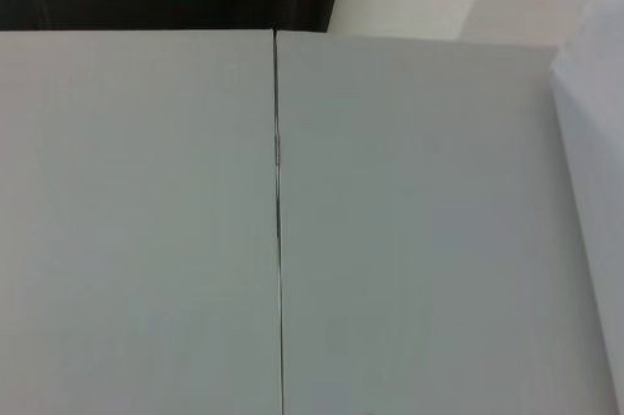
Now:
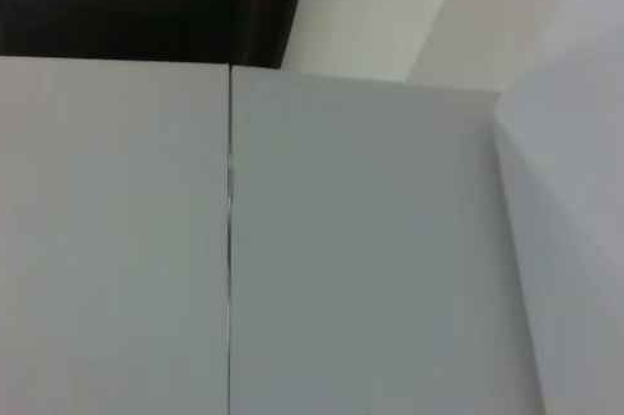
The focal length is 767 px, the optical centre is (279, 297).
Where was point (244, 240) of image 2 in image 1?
[293, 211]
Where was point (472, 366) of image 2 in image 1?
[532, 335]
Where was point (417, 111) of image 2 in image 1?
[471, 71]
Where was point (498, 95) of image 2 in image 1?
[556, 51]
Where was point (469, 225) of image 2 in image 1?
[527, 189]
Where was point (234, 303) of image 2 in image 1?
[284, 276]
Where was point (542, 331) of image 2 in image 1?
[606, 298]
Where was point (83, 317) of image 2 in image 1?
[134, 293]
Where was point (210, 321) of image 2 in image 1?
[260, 295]
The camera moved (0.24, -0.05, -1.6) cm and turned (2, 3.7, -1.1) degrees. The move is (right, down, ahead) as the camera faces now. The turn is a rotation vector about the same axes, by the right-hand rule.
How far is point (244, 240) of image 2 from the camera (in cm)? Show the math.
Same point in image 1: (293, 211)
Lens distortion: small
Corrected for the turn = (293, 211) rotated by (-2, -3.7, 1.1) degrees = (245, 238)
Shift in y = 238 - 240 = -2 px, too small to triangulate
Depth ≈ 94.8 cm
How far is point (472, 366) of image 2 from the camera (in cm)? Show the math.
Same point in image 1: (532, 335)
Lens distortion: small
Corrected for the turn = (532, 335) rotated by (-2, -3.7, 1.1) degrees = (478, 365)
Shift in x = 478 - 472 = 6 px, too small to triangulate
Depth ≈ 93.0 cm
